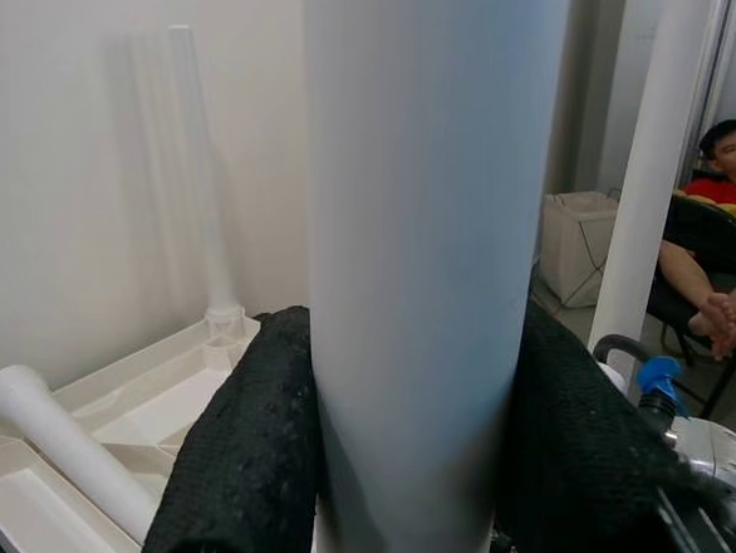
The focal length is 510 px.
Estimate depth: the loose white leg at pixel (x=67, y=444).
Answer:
The z-distance from the camera to the loose white leg at pixel (x=67, y=444) is 47.7 cm.
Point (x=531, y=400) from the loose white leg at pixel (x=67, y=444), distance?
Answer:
distance from point (x=531, y=400) to the loose white leg at pixel (x=67, y=444) is roughly 53.1 cm
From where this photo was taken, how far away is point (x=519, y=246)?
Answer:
From the lens, point (x=519, y=246) is about 6.2 cm away.
